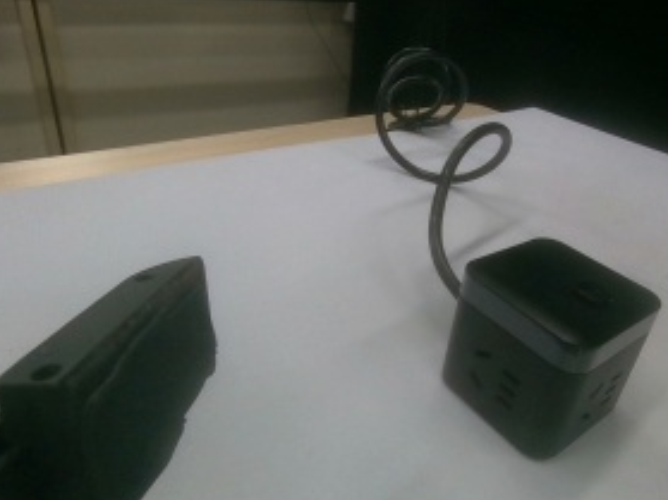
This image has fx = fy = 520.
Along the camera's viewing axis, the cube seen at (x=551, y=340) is 16.5 cm out.
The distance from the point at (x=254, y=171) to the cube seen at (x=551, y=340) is 28.3 cm.
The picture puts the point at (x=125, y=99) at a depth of 145.9 cm.
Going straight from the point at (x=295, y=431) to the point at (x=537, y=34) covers 109.4 cm.
